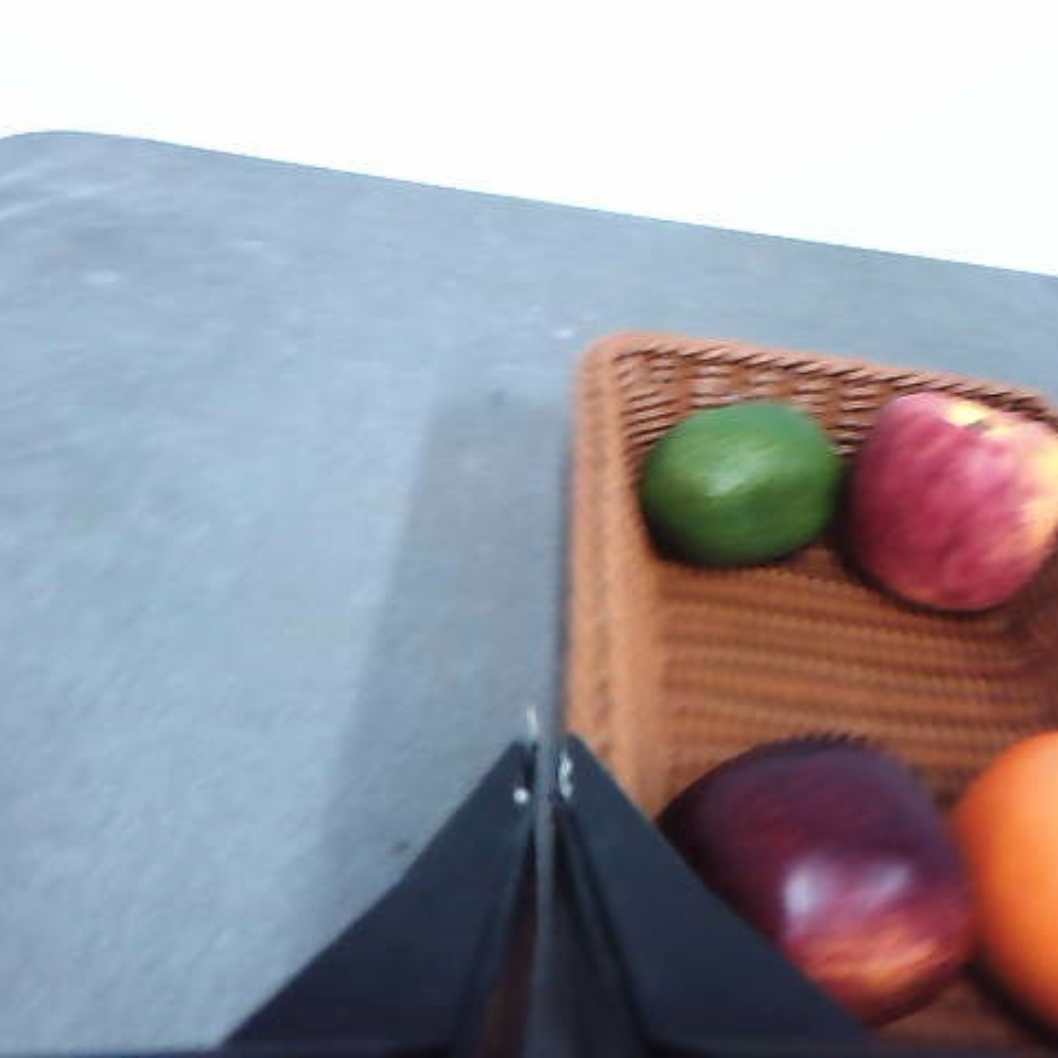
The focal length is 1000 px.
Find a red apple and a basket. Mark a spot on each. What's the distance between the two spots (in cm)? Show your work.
Red apple: pixel (964, 483), depth ≈ 32.8 cm
Basket: pixel (695, 666), depth ≈ 32.7 cm
Difference across the image ≈ 10.6 cm
Depth difference = 32.8 - 32.7 = 0.1 cm
Distance = √(difference across the image² + depth difference²) = √(10.6² + 0.1²) = 10.6 cm
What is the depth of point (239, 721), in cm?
29.9
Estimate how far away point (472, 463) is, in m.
0.429
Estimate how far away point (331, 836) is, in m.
0.272
